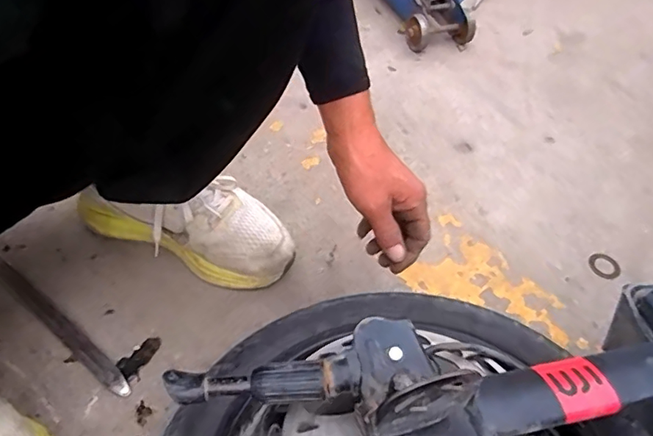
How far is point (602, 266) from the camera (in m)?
0.608
